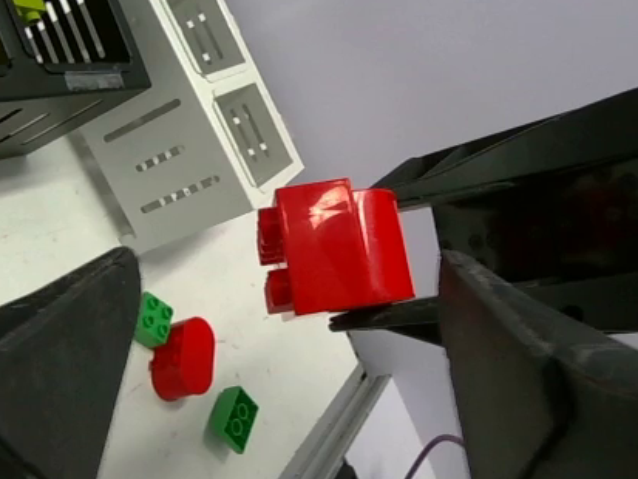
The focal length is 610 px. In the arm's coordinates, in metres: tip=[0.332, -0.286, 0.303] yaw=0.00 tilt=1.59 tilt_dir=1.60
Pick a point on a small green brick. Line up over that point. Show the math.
Small green brick: at (235, 411)
Spot straight below the gripper: left of the image
Gap right in the image ≈ 0.294 m
Gap up in the image ≈ 0.118 m
Image right, in the arm's axes = (cos(yaw), sin(yaw)) = (cos(0.00), sin(0.00)) = (1.000, 0.000)
Image up, in the arm's axes = (-sin(yaw), cos(yaw)) = (0.000, 1.000)
Move = gap right × image right + gap up × image up = 0.294 × (1.000, 0.000) + 0.118 × (0.000, 1.000) = (0.294, 0.118) m
Target = tip + move = (0.332, -0.286) + (0.294, 0.118) = (0.626, -0.168) m
Distance to move = √(0.294² + 0.118²) = 0.317 m
Lined up already (within 0.02 m)? 0.317 ≥ 0.02, so no
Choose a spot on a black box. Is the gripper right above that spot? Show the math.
Black box: at (13, 81)
Spot straight below the gripper: left of the image
Gap right in the image ≈ -0.025 m, after correcting for the viewing angle (in raw pixels, the point is right of the landing spot)
Gap up in the image ≈ 0.150 m
Image right, in the arm's axes = (cos(yaw), sin(yaw)) = (cos(0.00), sin(0.00)) = (1.000, 0.000)
Image up, in the arm's axes = (-sin(yaw), cos(yaw)) = (0.000, 1.000)
Move = gap right × image right + gap up × image up = -0.025 × (1.000, 0.000) + 0.150 × (0.000, 1.000) = (-0.025, 0.150) m
Target = tip + move = (0.332, -0.286) + (-0.025, 0.150) = (0.307, -0.136) m
Distance to move = √((-0.025)² + 0.150²) = 0.152 m
Lined up (within 0.02 m)? 0.152 ≥ 0.02, so no
